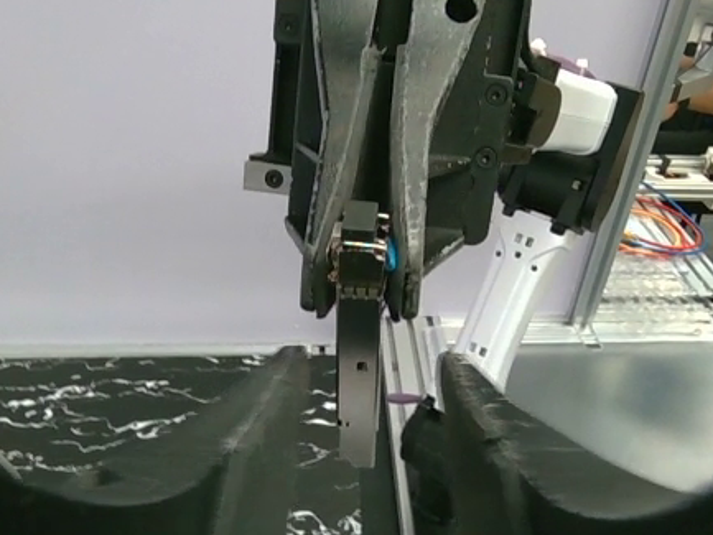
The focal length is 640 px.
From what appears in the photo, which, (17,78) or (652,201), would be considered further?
(652,201)

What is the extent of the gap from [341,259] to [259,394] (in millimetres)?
28

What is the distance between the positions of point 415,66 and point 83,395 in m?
0.759

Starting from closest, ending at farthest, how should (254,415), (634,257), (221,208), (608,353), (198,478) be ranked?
(198,478)
(254,415)
(221,208)
(608,353)
(634,257)

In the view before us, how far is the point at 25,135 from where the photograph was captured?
0.747 meters

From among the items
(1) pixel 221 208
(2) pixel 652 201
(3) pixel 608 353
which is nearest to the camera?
(1) pixel 221 208

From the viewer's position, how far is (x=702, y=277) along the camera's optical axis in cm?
104.2

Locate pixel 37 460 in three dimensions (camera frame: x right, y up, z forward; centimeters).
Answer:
(-35.2, -21.3, 71.0)

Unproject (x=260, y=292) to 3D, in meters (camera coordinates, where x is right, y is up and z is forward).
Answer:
(-0.130, -0.034, 0.887)

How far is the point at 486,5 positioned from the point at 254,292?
0.750 meters

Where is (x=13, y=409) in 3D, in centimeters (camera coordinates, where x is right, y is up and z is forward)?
(-40.8, -16.9, 77.1)

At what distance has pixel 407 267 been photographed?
0.123 metres

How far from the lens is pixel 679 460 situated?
0.733 metres

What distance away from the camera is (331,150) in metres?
0.137

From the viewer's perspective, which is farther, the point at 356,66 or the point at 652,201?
the point at 652,201

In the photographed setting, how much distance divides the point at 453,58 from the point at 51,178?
73.9 cm

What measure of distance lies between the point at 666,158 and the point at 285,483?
1447mm

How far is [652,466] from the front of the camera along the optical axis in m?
0.723

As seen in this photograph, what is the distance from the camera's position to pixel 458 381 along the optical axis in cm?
12.4

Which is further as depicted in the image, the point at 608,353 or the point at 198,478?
the point at 608,353

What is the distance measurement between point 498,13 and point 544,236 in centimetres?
40.4

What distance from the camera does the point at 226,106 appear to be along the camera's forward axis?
0.739 m

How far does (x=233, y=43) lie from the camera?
0.701 metres
